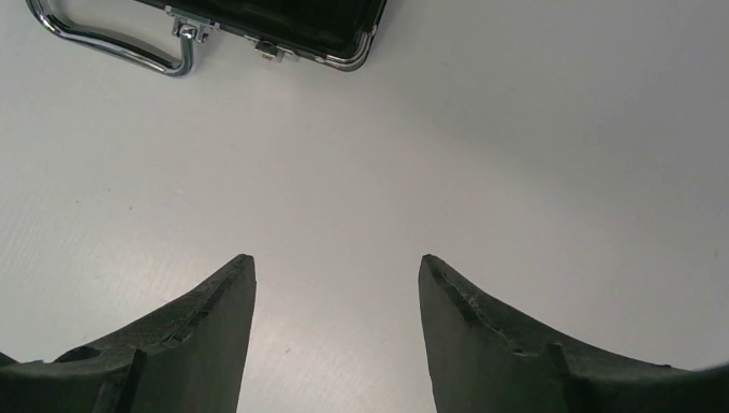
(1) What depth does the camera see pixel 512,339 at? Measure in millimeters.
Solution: Approximately 83 mm
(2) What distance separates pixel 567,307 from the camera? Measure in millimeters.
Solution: Approximately 284 mm
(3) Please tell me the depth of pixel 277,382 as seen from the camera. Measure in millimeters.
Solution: Approximately 296 mm
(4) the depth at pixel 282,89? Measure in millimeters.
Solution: Approximately 282 mm
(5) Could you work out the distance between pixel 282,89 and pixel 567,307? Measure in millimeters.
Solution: Approximately 217 mm
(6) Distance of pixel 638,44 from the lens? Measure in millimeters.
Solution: Approximately 270 mm
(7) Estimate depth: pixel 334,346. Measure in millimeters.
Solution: Approximately 293 mm
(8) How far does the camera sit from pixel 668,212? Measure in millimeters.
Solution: Approximately 277 mm
